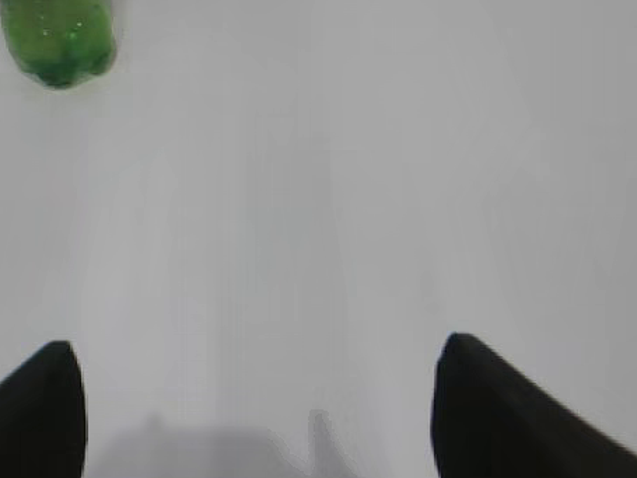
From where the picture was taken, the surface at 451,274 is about 314 millimetres away.
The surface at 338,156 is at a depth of 350 millimetres.
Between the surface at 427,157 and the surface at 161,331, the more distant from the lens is the surface at 427,157.
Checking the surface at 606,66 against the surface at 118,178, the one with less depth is the surface at 118,178.
